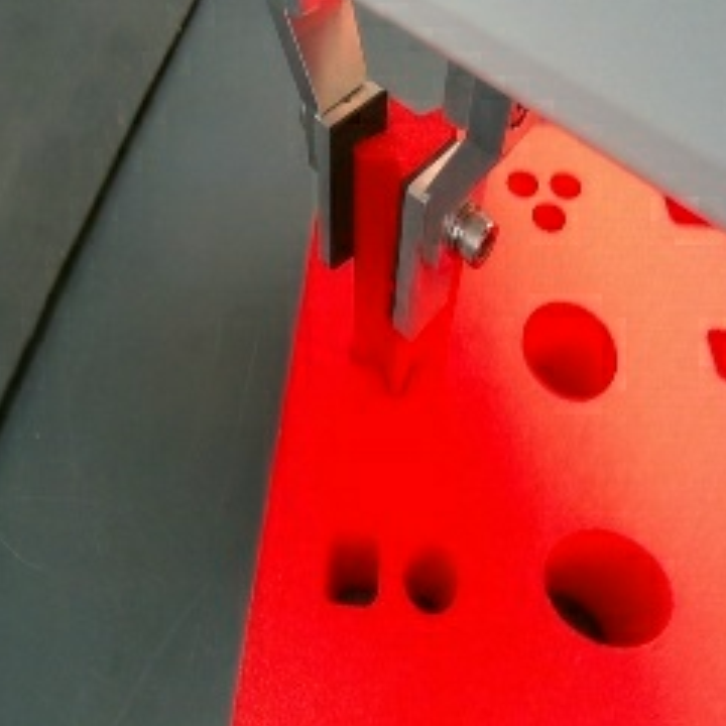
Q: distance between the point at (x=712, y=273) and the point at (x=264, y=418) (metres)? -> Looks like 0.204 m.
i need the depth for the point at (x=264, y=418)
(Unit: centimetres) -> The point at (x=264, y=418) sits about 23.6 cm away.
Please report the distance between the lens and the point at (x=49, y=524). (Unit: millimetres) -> I'd estimate 216 mm.
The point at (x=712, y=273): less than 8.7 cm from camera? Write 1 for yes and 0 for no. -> 0
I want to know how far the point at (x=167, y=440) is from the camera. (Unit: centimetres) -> Roughly 23.3 cm from the viewpoint.
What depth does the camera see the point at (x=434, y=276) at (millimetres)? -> Approximately 140 mm.
